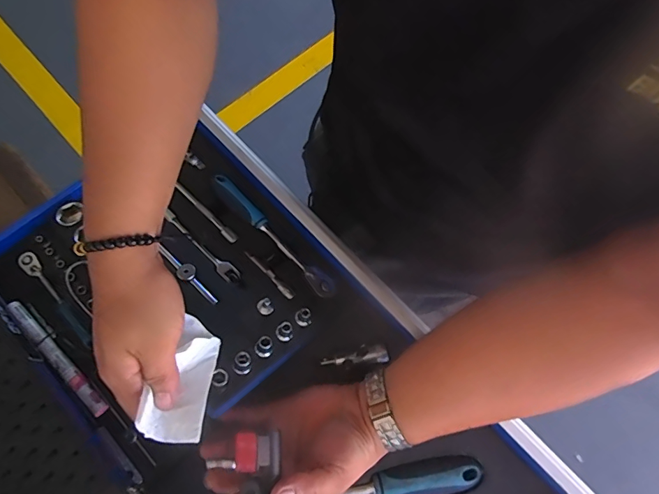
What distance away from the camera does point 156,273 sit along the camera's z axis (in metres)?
0.299

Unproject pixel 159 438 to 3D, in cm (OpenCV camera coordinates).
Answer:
(-12.1, 13.6, 30.6)

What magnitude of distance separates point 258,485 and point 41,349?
25.4 centimetres

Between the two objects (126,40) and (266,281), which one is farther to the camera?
(266,281)

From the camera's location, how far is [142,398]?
300 mm

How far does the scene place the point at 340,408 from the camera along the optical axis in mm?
388

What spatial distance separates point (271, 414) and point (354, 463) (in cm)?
9.0

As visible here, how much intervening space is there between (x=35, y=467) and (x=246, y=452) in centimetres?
35.8

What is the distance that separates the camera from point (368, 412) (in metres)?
0.376

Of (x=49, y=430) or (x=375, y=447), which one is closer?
(x=375, y=447)

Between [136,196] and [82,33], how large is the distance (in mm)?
111

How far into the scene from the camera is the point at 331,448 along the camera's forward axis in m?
0.351

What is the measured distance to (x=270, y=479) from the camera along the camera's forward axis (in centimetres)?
32.0

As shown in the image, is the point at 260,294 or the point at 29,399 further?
the point at 29,399

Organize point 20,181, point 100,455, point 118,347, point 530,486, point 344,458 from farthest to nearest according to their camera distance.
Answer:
point 20,181
point 100,455
point 530,486
point 344,458
point 118,347

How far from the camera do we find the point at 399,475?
0.408m

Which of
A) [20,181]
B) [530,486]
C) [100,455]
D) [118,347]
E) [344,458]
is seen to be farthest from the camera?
[20,181]

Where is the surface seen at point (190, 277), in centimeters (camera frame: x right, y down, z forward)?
(-13.8, 3.0, 43.0)

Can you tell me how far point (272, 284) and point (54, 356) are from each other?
8.49 inches

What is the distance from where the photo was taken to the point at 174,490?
1.304ft

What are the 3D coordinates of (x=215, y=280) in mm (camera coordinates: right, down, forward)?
(-115, 34, 436)

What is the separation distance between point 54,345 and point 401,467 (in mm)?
349

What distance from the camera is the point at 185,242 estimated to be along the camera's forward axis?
44.5 centimetres
